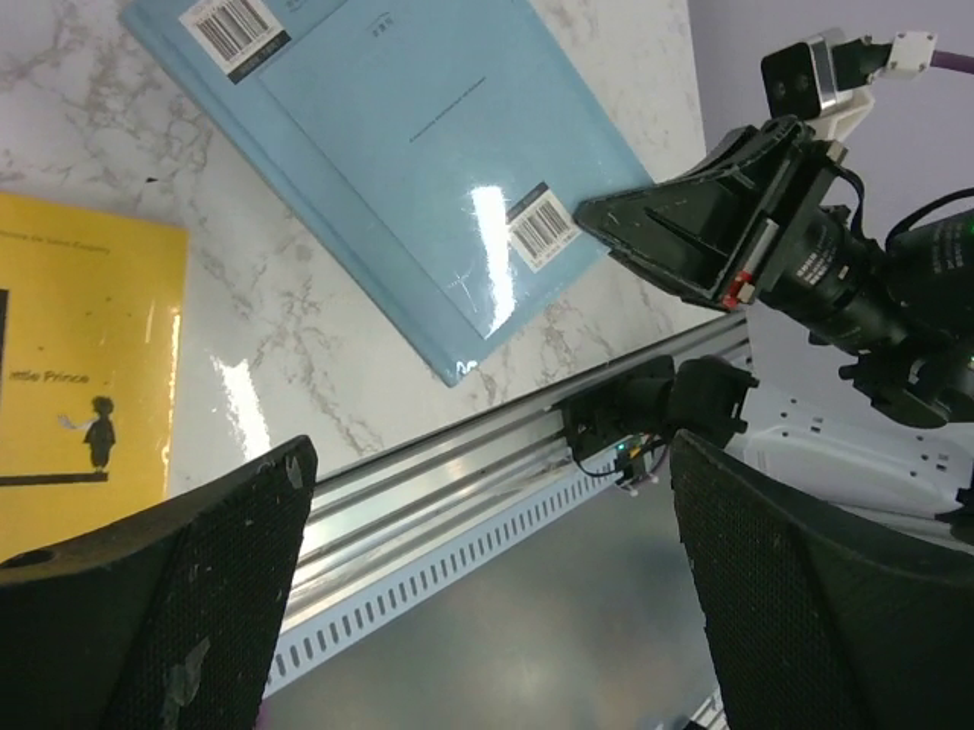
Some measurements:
The arm sets a ruler down so it separates the blue book located at (431, 133) from the yellow book located at (93, 280). Which side of the ruler is the yellow book located at (93, 280) on in the image, left or right?
Answer:
left
If this picture were projected onto a translucent screen, which side would the yellow book located at (93, 280) be on for someone watching from behind it: right or left?
Answer:
right
